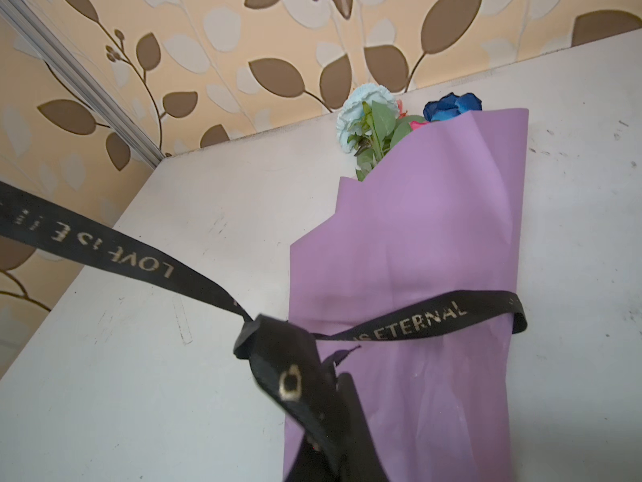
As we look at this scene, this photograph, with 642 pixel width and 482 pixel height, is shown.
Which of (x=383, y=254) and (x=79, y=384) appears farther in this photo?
(x=79, y=384)

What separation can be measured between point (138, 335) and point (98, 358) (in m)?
0.061

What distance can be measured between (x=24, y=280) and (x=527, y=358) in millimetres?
791

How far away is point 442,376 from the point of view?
0.574 ft

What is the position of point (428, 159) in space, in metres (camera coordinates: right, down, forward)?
(0.105, -0.074, 0.254)

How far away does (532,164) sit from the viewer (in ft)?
1.014

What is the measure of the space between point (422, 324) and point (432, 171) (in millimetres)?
134

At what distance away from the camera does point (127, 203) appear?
71.7 cm

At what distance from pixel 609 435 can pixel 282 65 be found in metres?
0.644

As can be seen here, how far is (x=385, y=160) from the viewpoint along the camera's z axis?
28.7 centimetres

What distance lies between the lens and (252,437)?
0.854 ft

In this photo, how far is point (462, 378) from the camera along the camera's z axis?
0.173m

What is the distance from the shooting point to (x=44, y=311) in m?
0.563

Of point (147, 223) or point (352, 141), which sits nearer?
point (352, 141)

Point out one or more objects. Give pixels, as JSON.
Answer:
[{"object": "knot", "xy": [259, 333]}, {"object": "black lettered ribbon", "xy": [109, 250]}]

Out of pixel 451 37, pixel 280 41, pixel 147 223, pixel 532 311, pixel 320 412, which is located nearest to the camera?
pixel 320 412

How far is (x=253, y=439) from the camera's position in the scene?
0.850 feet

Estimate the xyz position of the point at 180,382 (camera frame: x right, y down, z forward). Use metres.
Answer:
(-0.160, 0.152, 0.324)
